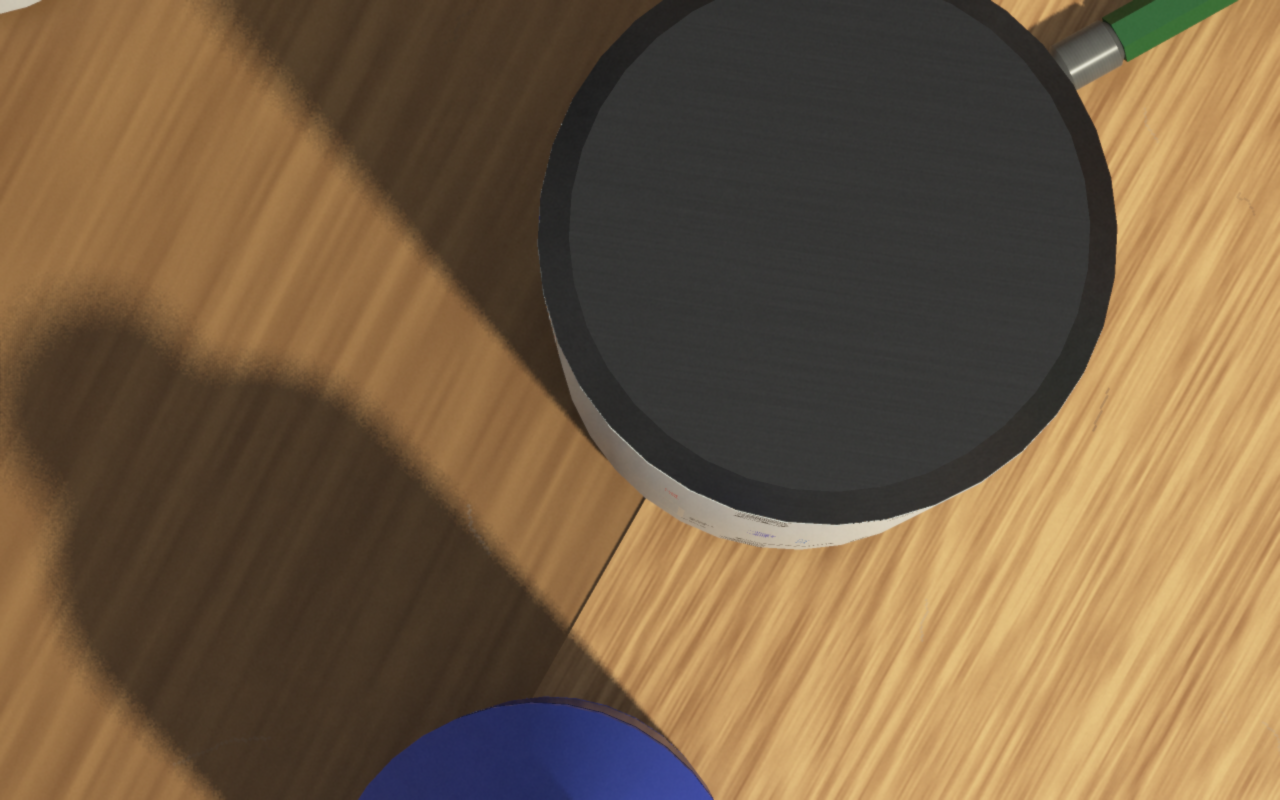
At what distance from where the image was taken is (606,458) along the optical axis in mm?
550

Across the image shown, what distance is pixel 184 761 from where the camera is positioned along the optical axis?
1.793 ft

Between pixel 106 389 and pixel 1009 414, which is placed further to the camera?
pixel 106 389

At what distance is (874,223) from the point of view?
441 millimetres

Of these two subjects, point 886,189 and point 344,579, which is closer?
point 886,189

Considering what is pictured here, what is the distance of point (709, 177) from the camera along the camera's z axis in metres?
0.44

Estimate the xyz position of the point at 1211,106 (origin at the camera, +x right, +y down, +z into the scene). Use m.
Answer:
(0.091, -0.047, 0.553)

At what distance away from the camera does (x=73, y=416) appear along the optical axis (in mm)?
550

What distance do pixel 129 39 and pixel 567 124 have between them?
0.13 metres

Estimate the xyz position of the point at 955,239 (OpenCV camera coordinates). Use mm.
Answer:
(40, -20, 441)

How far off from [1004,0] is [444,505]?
12.0 cm

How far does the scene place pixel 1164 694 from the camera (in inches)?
21.52

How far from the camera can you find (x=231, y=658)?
1.797 feet

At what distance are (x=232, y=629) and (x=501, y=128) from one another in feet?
0.29

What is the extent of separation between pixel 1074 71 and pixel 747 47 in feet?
0.38

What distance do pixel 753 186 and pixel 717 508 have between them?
44mm

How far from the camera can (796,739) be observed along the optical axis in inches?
21.50

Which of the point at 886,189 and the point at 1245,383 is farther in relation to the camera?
the point at 1245,383

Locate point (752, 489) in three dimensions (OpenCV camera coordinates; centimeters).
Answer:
(1.4, 1.1, 44.0)

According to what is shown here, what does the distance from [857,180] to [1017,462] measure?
0.388 feet

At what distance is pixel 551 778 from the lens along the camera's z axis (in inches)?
17.70
